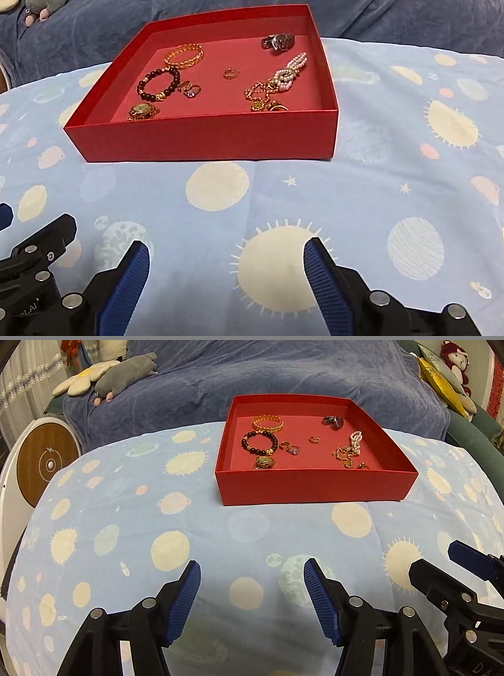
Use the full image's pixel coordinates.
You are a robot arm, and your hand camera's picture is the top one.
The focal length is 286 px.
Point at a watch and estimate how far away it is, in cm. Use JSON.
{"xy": [143, 110], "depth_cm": 28.7}
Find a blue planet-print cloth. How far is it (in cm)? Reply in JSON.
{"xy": [386, 199], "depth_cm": 18.8}
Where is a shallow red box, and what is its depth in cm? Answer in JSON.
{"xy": [206, 142], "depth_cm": 22.7}
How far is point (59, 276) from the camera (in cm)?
19.2
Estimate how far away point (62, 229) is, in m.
0.147
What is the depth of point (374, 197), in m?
0.192
